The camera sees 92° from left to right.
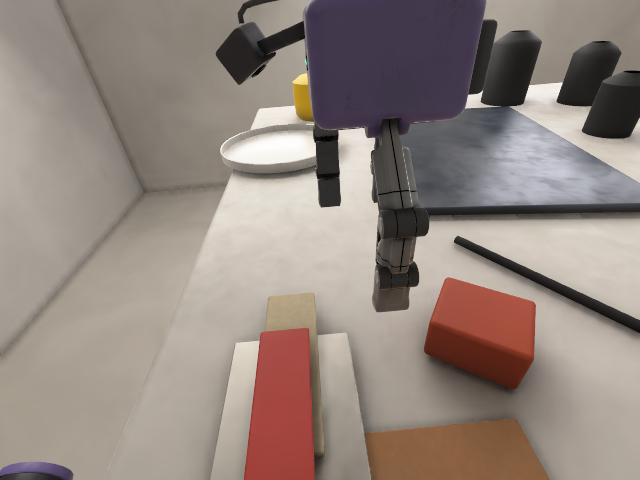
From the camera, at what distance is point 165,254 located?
165.2 centimetres

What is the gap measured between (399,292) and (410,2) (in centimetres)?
14.0

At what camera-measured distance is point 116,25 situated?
5.600 feet

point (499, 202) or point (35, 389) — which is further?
point (35, 389)

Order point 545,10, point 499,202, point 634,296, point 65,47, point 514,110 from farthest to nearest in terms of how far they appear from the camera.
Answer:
point 545,10
point 65,47
point 514,110
point 499,202
point 634,296

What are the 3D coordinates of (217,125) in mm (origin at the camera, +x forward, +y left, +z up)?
(2049, 683, 763)

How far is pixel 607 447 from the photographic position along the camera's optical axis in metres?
0.198

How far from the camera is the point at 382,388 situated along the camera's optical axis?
239 millimetres

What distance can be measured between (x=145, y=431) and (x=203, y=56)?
6.839 ft

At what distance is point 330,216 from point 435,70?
31.0cm

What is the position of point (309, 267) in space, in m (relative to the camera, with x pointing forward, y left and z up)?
(0.360, 0.012, -0.032)

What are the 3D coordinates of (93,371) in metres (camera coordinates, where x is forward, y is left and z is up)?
(1.107, 0.815, -0.473)

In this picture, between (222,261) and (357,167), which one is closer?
(222,261)

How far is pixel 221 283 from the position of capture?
34.8 centimetres

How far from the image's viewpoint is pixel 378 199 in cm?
15.9

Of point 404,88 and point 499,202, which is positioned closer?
point 404,88

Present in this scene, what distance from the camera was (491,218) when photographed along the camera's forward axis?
1.366 feet

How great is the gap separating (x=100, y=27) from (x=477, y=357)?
2362mm

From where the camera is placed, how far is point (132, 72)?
1843mm

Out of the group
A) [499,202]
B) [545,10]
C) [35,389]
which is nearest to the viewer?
[499,202]

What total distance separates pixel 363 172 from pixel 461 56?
42.5cm

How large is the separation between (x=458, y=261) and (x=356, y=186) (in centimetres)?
22.6

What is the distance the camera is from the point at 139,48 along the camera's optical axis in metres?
1.775
